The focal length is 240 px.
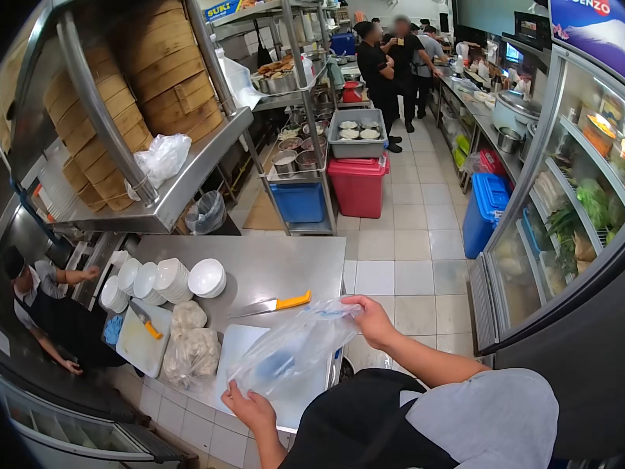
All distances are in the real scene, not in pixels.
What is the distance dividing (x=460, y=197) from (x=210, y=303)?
7.389ft

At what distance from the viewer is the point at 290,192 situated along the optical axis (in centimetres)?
174.3

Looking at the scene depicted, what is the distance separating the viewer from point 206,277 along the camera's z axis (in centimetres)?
95.4

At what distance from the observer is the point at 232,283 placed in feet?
3.195

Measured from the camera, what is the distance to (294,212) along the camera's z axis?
1.832m

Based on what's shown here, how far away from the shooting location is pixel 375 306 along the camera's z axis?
1.725 ft

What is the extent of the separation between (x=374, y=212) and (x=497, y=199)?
1.046 meters

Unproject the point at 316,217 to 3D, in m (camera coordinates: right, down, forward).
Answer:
(0.032, -0.132, 1.911)

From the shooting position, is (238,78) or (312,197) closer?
(238,78)

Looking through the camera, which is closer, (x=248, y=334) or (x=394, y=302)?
(x=248, y=334)

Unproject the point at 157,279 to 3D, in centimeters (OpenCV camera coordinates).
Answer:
(-67.8, 19.5, 87.5)

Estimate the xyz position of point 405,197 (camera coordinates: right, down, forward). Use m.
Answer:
(0.872, -0.348, 2.124)

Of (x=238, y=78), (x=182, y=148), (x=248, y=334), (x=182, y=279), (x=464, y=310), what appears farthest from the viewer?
(x=464, y=310)

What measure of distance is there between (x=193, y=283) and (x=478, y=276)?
157.8 cm

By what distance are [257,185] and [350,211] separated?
125.0cm

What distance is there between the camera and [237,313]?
88.8 centimetres

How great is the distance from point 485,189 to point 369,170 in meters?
0.858

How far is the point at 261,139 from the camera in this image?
307.9 cm

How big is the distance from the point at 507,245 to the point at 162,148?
4.923 ft

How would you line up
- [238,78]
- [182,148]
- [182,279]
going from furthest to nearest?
[238,78] → [182,279] → [182,148]

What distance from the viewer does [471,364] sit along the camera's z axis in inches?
14.40

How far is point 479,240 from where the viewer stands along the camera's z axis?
139.4 centimetres

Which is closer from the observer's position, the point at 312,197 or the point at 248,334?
the point at 248,334
